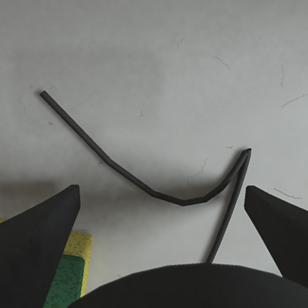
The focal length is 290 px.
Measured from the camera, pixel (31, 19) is 14 centimeters away.
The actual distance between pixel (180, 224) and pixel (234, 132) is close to 6 centimeters.
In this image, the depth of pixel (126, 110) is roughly 15 centimeters.
